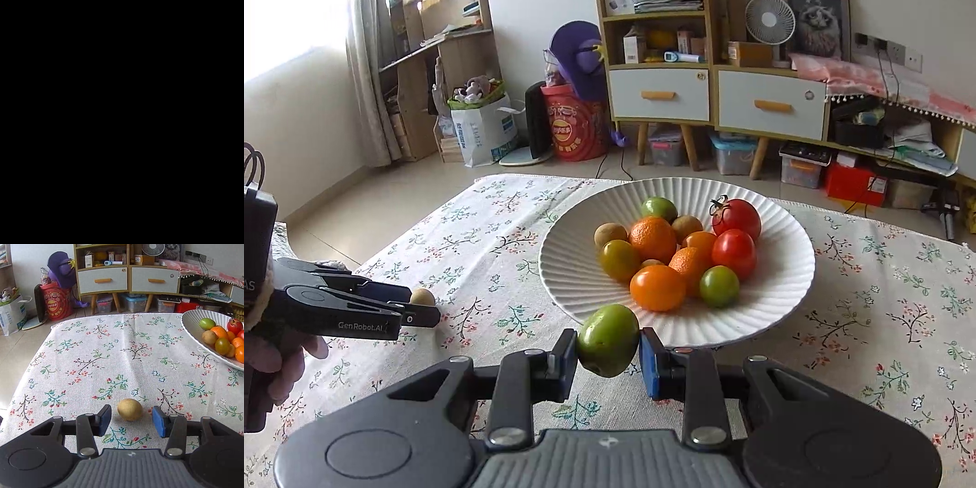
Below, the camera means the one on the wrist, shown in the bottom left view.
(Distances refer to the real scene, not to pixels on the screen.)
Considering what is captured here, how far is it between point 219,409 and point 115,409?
136 millimetres

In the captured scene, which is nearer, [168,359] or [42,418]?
[42,418]

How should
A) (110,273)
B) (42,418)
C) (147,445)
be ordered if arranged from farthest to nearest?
1. (110,273)
2. (42,418)
3. (147,445)

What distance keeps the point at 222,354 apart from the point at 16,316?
1.488 m

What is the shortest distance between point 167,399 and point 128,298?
43.10 inches

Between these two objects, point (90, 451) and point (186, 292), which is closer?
point (90, 451)

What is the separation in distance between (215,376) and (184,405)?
8.2 centimetres

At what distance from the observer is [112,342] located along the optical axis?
0.887 ft

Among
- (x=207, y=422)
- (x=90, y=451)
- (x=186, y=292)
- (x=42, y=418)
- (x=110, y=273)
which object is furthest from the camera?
(x=186, y=292)

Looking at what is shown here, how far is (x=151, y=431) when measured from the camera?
146 mm

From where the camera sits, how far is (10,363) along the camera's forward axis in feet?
2.599

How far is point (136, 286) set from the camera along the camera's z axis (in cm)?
98.6

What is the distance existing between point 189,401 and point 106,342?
0.582ft

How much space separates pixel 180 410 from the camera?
16.3 cm

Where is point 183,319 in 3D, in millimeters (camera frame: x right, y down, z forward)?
(113, -88, 247)

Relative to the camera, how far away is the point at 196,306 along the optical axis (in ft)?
3.522

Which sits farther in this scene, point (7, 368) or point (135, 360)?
point (7, 368)

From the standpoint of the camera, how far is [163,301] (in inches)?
42.53

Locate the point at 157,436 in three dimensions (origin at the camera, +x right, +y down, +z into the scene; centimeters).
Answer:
(3.7, 7.4, 14.1)

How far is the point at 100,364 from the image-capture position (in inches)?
8.96

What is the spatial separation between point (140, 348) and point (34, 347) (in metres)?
0.910

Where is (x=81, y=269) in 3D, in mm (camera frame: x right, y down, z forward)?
(-301, -693, 872)

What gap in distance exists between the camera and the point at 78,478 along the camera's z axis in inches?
1.65
